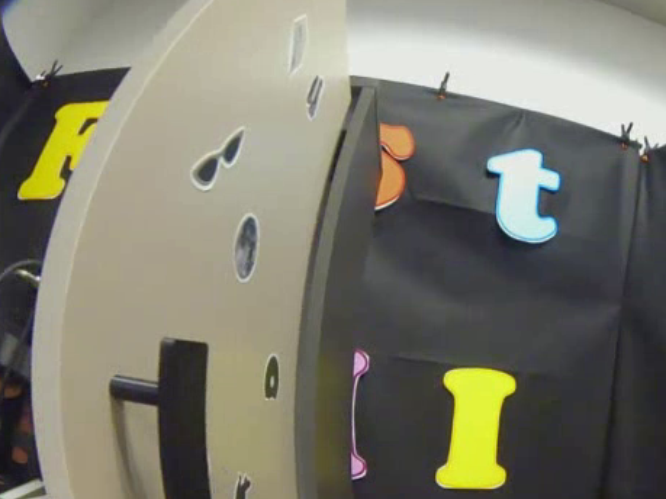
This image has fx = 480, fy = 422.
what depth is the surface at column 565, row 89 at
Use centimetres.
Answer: 127.7 centimetres from the camera.
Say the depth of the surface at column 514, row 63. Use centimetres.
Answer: The surface at column 514, row 63 sits about 126.9 centimetres away.
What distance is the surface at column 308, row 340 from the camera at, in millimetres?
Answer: Close to 461 millimetres.
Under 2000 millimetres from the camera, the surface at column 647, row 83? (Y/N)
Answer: Y
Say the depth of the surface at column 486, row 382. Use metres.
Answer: 0.992 metres from the camera.
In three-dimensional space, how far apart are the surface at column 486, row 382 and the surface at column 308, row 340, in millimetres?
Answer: About 696 millimetres.
